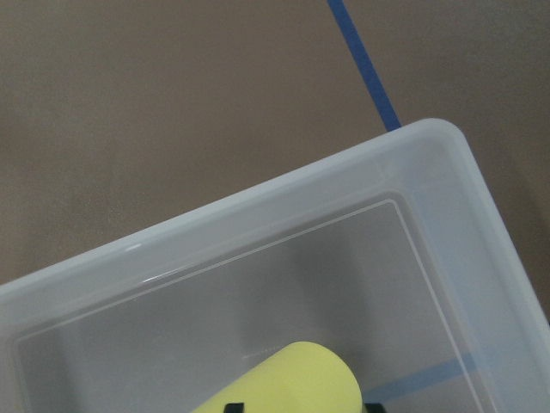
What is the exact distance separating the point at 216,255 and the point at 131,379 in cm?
10.4

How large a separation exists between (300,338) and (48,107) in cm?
26.3

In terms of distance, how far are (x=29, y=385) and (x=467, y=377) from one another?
299 mm

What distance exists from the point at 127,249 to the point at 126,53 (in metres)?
0.19

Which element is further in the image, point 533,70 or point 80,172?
point 80,172

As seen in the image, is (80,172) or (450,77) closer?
(450,77)

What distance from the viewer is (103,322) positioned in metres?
0.28

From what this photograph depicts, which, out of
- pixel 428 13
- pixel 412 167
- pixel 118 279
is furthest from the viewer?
pixel 428 13

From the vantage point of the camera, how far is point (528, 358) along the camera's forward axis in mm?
174

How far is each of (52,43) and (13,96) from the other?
5.4 cm

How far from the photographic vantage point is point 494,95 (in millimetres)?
269

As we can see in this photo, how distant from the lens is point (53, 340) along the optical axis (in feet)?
0.94

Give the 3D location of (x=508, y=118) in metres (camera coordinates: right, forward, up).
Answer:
(0.155, 0.266, 0.060)

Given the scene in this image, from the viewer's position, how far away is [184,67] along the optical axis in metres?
0.31

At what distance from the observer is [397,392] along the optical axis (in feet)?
0.82

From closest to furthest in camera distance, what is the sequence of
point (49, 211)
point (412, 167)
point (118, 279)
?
point (412, 167) → point (118, 279) → point (49, 211)

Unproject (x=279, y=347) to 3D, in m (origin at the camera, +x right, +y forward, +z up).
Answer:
(0.003, 0.263, -0.091)

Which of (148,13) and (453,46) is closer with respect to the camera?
(453,46)

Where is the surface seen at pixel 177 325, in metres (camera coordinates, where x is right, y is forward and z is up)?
(-0.067, 0.275, -0.080)

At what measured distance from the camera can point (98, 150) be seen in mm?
306

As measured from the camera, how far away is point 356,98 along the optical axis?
0.28 meters

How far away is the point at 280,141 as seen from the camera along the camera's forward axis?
0.29 metres

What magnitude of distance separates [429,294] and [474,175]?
0.12 meters
